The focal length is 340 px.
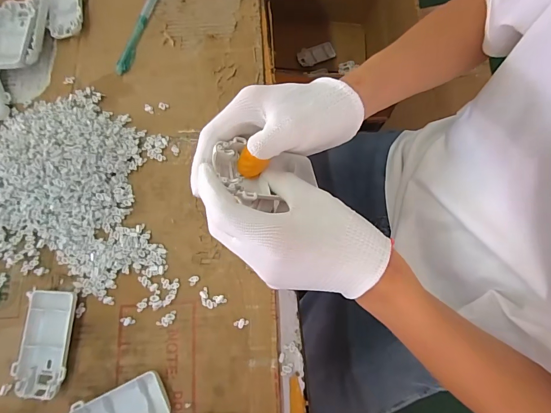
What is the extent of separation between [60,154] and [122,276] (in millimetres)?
145

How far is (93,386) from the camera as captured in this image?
1.138 feet

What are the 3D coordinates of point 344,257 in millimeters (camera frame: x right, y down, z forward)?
(47, 34, 236)

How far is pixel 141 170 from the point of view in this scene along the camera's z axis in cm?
38.8

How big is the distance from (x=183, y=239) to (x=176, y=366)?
0.403 feet

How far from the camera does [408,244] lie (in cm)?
43.8

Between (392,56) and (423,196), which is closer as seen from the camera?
(392,56)

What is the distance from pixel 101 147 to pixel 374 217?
36.1 centimetres

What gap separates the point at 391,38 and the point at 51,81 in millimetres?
777

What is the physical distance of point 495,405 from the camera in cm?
29.2

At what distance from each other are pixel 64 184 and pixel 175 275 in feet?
0.493

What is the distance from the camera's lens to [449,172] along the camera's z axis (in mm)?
405

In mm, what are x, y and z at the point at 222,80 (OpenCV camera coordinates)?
(-64, -154, 409)

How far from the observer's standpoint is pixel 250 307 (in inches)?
14.05

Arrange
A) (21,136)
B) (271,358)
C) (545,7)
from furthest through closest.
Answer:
(21,136), (271,358), (545,7)

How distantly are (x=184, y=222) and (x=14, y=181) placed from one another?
18.3 centimetres

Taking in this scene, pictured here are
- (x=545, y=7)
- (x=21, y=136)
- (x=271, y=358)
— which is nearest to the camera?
(x=545, y=7)

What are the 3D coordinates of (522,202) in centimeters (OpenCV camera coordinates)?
(23.5, -0.5, 32.5)

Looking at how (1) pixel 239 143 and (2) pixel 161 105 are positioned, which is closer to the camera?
(1) pixel 239 143

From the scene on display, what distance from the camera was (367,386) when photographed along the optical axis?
485mm

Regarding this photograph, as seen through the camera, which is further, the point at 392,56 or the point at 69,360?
the point at 69,360

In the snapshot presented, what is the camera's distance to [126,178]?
38.5 cm

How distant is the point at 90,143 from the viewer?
37.2 cm
